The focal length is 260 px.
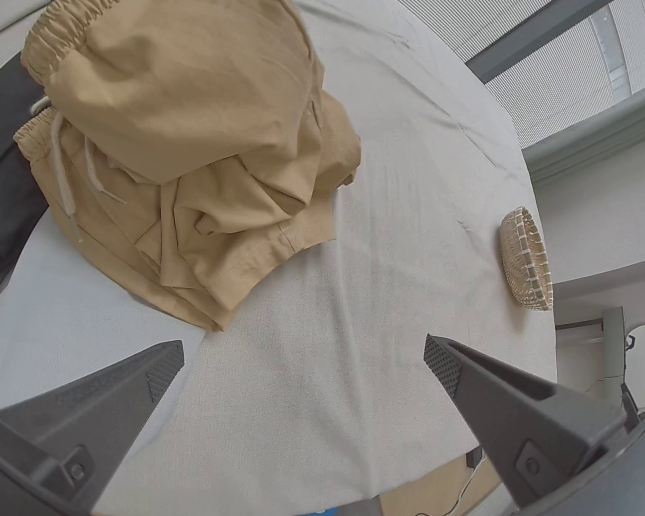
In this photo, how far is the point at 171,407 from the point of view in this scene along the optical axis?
0.178 meters

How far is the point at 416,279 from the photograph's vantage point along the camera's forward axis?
38.4 centimetres

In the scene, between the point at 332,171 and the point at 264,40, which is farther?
the point at 332,171

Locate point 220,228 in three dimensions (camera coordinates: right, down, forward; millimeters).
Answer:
(-72, -20, 174)

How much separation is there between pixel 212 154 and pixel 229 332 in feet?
0.533

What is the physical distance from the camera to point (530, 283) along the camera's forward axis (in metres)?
0.491

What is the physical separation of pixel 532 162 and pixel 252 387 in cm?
204.3

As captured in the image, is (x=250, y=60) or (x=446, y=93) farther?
(x=446, y=93)

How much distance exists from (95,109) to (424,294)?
425 millimetres

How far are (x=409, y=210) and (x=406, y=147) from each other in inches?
4.93

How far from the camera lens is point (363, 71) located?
41.2 cm

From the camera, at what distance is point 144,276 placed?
0.173 m

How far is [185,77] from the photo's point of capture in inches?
3.54

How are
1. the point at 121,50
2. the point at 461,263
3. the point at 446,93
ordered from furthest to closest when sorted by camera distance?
the point at 446,93 > the point at 461,263 > the point at 121,50

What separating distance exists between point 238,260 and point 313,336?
0.124m

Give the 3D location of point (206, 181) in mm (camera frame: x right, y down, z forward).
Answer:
(-82, -52, 166)

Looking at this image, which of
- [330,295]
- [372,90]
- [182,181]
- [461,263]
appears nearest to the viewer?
[182,181]

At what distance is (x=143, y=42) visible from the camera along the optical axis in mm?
75

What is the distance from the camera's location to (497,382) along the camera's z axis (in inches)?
2.40

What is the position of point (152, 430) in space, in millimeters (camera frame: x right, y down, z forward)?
(-126, 140, 159)

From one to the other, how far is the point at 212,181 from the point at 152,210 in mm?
54

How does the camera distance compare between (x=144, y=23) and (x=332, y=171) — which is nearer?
(x=144, y=23)

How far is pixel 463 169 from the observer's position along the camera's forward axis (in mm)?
556
